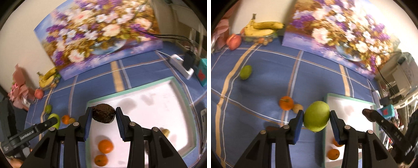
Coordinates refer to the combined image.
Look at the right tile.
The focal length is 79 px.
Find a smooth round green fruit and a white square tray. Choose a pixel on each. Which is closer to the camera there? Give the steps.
Smooth round green fruit: pixel (316, 116), depth ~ 10.3 cm
White square tray: pixel (348, 99), depth ~ 26.4 cm
Comparison: 10.3 < 26.4
Closer to the camera: smooth round green fruit
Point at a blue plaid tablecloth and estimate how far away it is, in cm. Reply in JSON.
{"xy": [263, 82], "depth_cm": 19.2}
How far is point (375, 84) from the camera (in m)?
0.494
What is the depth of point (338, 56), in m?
0.345
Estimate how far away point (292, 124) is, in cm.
8.3
